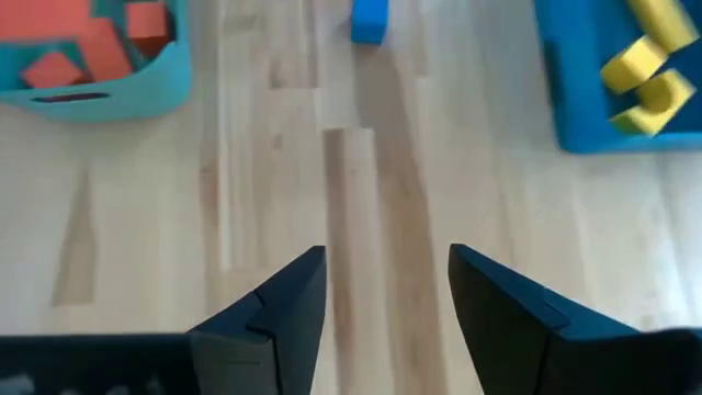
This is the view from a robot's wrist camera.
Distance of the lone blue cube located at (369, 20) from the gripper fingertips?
Looks like 10.0 in.
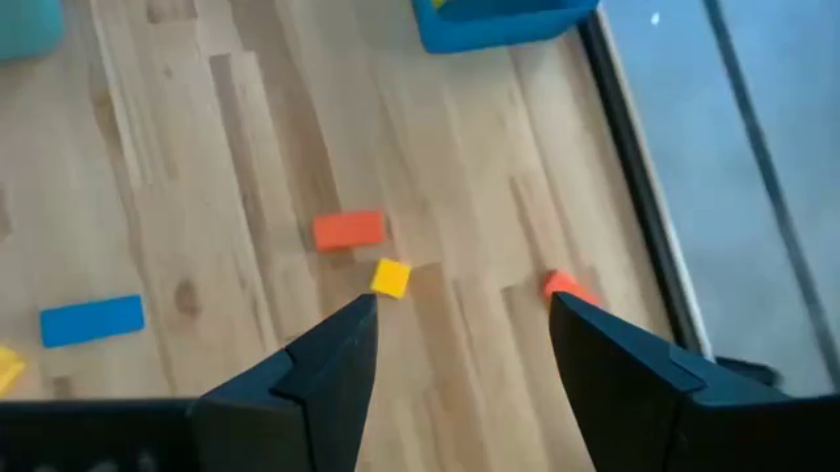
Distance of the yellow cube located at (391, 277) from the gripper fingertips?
Looks like 11.3 in.
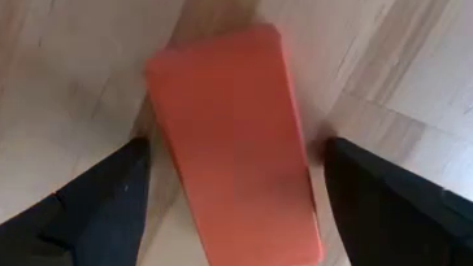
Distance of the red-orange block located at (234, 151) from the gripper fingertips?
Looks like 0.7 in.
